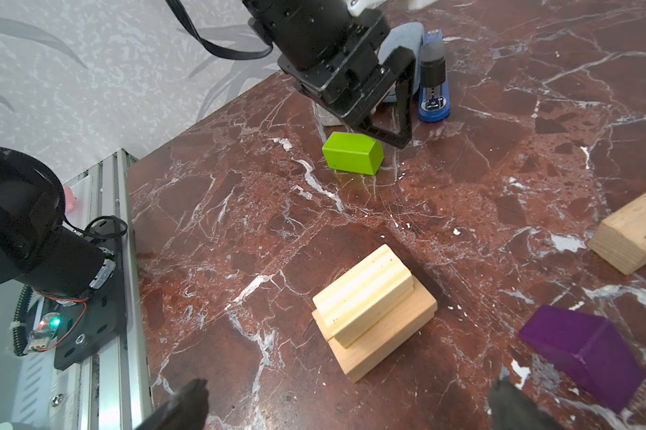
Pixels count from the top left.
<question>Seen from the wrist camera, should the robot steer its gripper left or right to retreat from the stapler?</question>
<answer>left</answer>
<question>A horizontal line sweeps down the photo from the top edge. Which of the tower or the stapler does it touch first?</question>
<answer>the stapler</answer>
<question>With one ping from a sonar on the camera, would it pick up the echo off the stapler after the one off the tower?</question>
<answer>yes</answer>
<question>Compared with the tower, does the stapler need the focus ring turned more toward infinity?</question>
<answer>yes</answer>
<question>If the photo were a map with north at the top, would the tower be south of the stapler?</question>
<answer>yes</answer>
